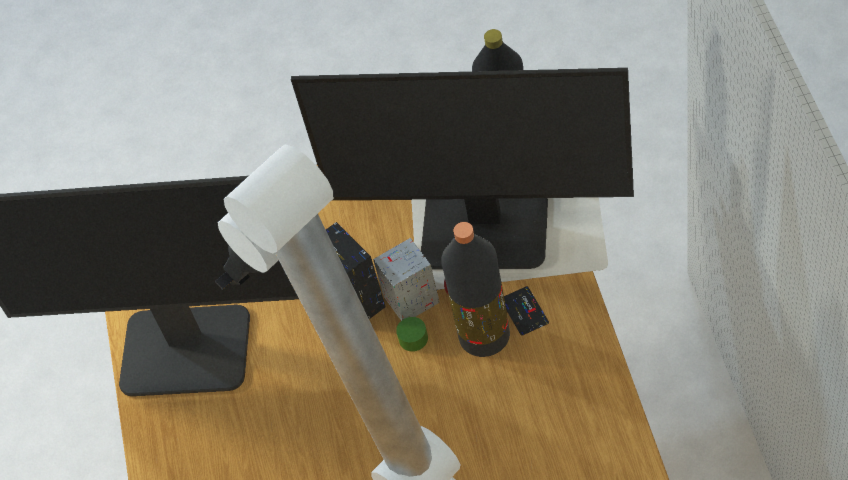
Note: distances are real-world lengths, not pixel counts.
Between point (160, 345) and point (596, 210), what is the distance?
801mm

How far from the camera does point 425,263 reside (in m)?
2.656

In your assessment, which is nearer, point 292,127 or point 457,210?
point 457,210

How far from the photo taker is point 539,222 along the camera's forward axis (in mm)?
2807

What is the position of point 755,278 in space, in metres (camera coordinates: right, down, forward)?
(0.609, 0.071, 2.926)

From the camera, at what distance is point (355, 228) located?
9.407 feet

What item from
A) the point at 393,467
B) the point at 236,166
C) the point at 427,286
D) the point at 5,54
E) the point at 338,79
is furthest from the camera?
the point at 5,54

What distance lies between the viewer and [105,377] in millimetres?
3635

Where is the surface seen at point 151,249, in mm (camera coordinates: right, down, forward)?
(-428, 15, 2501)

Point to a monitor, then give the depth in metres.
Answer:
[473, 147], 2.624 metres

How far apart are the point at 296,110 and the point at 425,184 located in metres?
1.353

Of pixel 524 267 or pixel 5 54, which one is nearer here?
pixel 524 267

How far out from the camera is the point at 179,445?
2.661 meters

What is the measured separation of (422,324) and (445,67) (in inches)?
57.25

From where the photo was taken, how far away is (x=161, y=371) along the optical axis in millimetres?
2737

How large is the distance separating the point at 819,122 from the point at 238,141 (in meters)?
1.976

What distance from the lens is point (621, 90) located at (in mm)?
2474

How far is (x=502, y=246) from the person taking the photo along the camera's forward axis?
2789mm
